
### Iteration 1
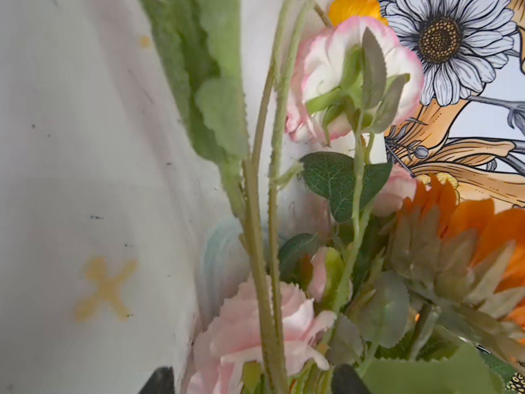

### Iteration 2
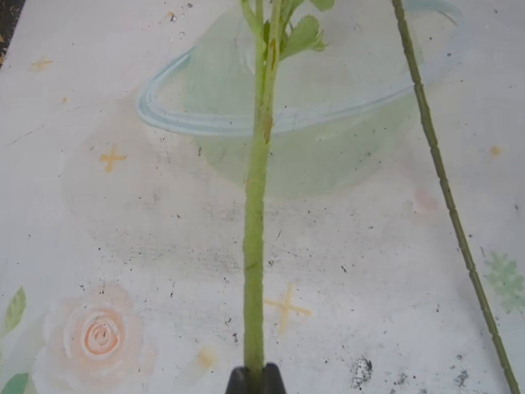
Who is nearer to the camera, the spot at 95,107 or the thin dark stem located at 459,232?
thin dark stem located at 459,232
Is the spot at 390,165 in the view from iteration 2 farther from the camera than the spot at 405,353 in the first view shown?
yes
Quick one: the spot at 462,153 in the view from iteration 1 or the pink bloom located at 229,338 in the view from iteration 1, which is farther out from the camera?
spot at 462,153 in the view from iteration 1
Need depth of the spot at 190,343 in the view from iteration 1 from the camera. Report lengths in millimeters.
142
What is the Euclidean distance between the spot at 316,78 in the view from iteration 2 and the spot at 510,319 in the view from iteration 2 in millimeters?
204
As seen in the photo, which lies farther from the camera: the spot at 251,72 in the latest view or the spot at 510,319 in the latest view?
spot at 251,72 in the latest view
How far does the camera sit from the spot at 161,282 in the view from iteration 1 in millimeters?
129
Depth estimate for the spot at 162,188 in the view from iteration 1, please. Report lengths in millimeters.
129
